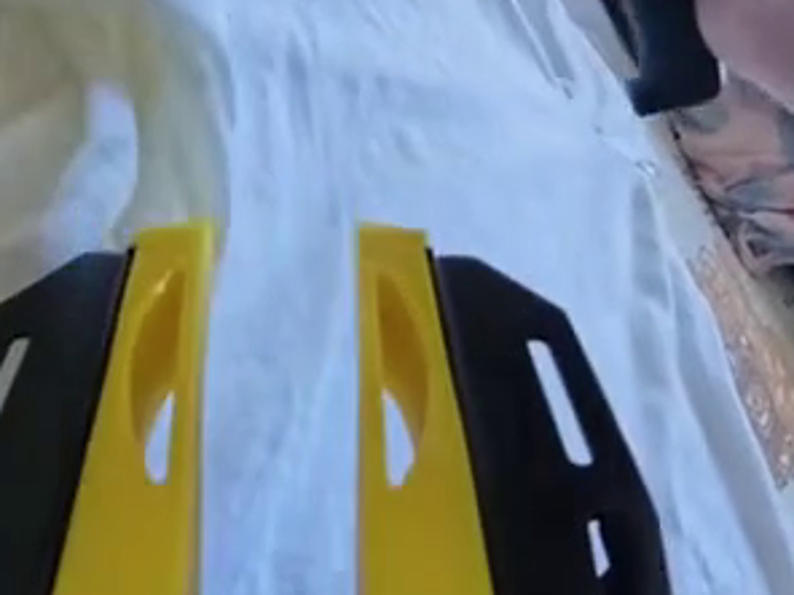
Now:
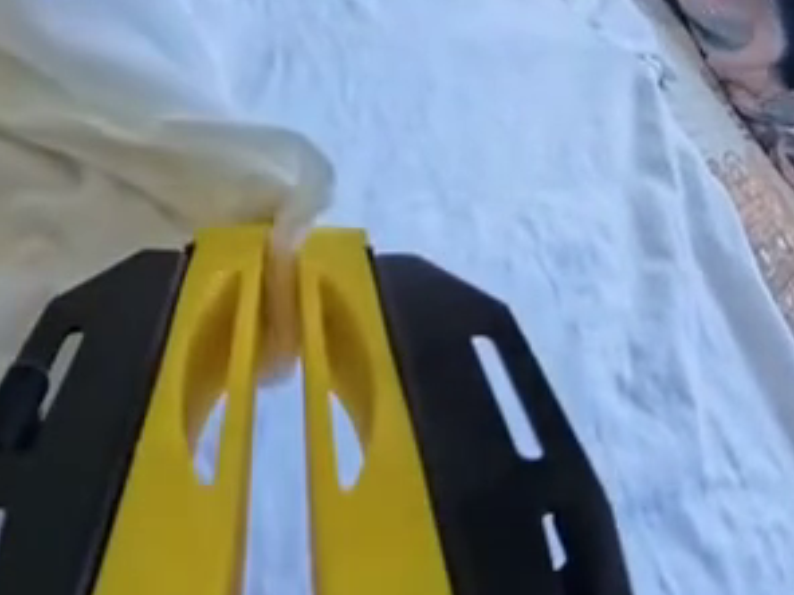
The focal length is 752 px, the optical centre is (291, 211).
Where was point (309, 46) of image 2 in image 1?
[363, 193]
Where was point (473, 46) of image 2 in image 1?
[500, 172]
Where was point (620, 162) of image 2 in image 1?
[623, 284]
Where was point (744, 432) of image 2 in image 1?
[716, 548]
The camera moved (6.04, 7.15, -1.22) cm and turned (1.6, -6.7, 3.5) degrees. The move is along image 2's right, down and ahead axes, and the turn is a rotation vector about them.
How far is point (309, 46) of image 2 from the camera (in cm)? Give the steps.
Match in image 1: (363, 193)
Lens distortion: small
With the camera's turn undone = (363, 193) rotated by (-1.6, 6.7, -3.5) degrees = (452, 207)
Parallax in y = 207 - 46 = 161 px
Pixels from centre = 207 - 211 = -4 px
Depth = (focal length * move down - pixels from centre * move ahead) / parallax = (752 * 7.15 - (-4) * (-1.22)) / 161 = (5376.8 - 4.88) / 161 = 5371.92 / 161 = 33.4 cm
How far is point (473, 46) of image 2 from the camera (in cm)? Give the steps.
Match in image 1: (500, 172)
Lens distortion: small
With the camera's turn undone = (500, 172) rotated by (-1.6, 6.7, -3.5) degrees = (596, 176)
Parallax in y = 176 - 46 = 130 px
Pixels from centre = 176 - 211 = -35 px
Depth = (focal length * move down - pixels from centre * move ahead) / parallax = (752 * 7.15 - (-35) * (-1.22)) / 130 = (5376.8 - 42.7) / 130 = 5334.1 / 130 = 41.0 cm
